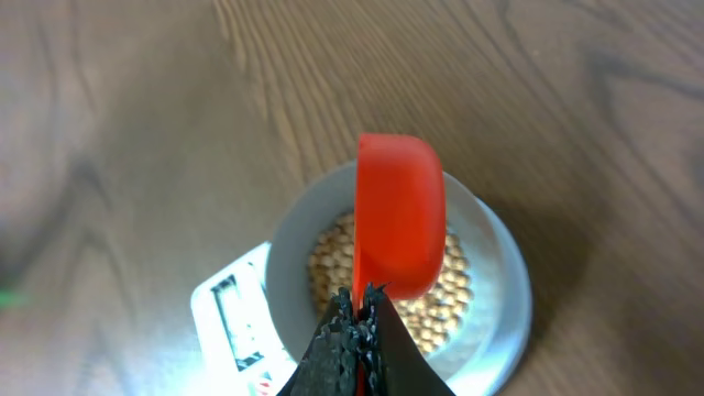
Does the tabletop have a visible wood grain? Yes, a wood grain pattern can be seen on the tabletop.
Of point [207, 26] and point [196, 295], which has the smaller depth? Point [196, 295].
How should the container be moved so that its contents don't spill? Keep it level and move slowly
From where this photo was taken, how far away is the bowl at pixel [501, 292]? Approximately 15.4cm.
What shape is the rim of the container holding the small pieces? Round
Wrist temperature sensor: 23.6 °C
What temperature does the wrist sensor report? The wrist sensor reports 23.6 °C.
Find the distance between the red scoop at pixel [402, 215] and the camera. Approximately 11.9cm.
